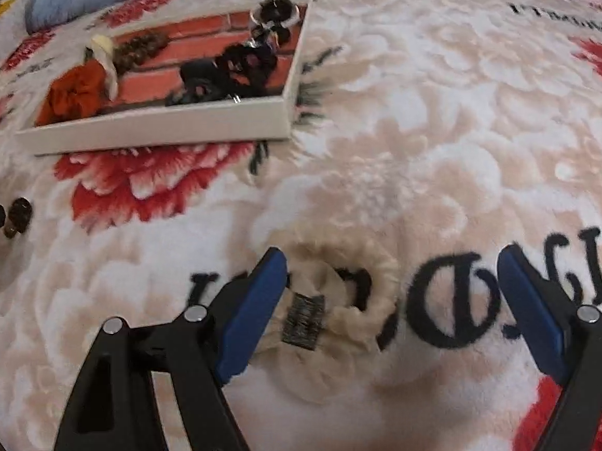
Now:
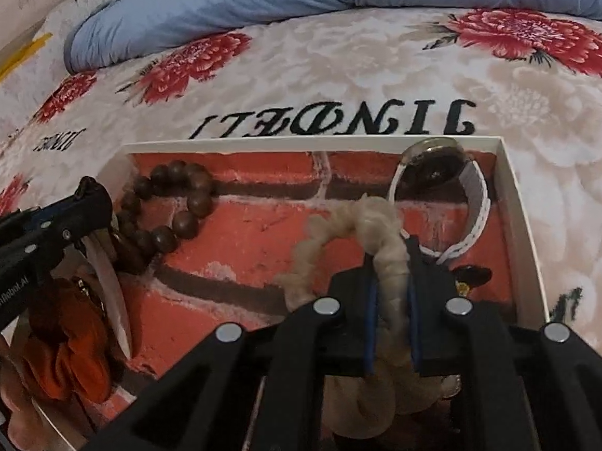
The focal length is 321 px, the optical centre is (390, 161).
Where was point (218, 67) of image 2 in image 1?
[164, 3]
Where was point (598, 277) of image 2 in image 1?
[354, 44]
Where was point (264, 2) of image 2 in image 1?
out of view
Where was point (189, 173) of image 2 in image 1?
[155, 34]
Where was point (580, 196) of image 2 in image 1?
[358, 23]
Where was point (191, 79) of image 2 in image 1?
[145, 11]
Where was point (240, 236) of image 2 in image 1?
[182, 50]
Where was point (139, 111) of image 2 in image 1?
[108, 32]
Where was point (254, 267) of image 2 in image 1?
[188, 57]
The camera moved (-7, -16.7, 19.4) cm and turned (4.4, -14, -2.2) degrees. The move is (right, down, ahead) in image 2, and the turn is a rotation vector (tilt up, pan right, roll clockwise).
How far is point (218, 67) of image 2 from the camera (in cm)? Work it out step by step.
Same point in image 1: (164, 3)
Lens distortion: too large to triangulate
Depth by eye ~ 42.3 cm
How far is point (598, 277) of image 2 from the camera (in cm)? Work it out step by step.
Same point in image 1: (354, 44)
Lens distortion: too large to triangulate
Depth by eye ~ 14.5 cm
